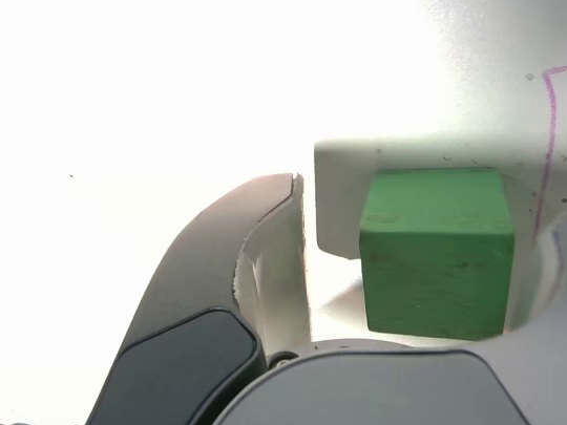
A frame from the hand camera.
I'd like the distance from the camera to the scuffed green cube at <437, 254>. around 4.0 inches
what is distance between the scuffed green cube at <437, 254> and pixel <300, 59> around 2.9 inches
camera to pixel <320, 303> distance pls around 7.2 inches
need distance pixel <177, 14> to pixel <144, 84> around 1.2 inches
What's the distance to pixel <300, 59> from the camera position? around 5.1 inches
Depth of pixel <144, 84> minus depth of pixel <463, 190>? around 1.4 inches
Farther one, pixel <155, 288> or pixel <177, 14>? pixel <177, 14>
